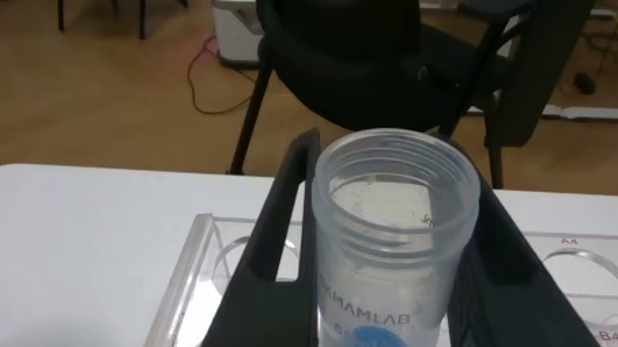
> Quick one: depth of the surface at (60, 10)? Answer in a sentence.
The depth is 6.9 ft.
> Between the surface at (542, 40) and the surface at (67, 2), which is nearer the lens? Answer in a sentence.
The surface at (542, 40) sits closer.
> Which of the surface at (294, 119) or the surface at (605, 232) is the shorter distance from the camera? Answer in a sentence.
The surface at (605, 232) is closer to the camera.
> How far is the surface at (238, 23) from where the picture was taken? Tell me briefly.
Maybe 5.7 ft.
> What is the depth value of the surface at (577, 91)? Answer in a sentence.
Its depth is about 5.3 ft.
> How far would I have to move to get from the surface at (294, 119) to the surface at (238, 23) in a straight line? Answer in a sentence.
I get 1.6 ft.
